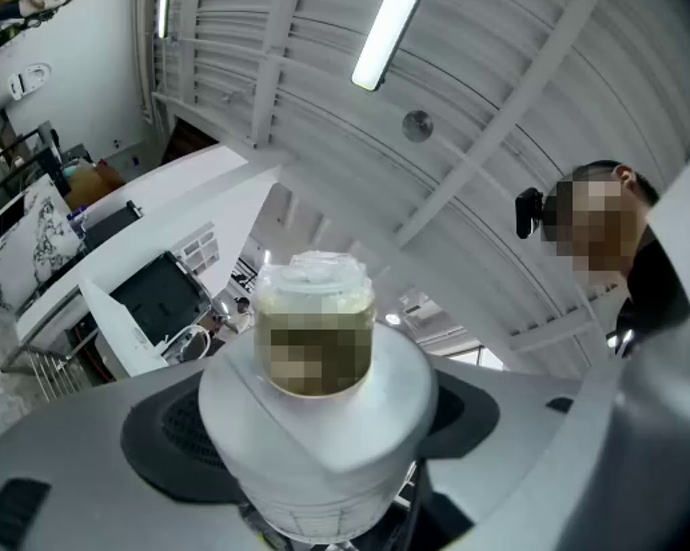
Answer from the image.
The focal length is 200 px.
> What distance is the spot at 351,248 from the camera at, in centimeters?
around 675.3 cm
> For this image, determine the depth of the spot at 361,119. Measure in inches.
around 53.8 in
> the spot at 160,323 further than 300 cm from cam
no
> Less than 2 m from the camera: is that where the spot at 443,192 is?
yes
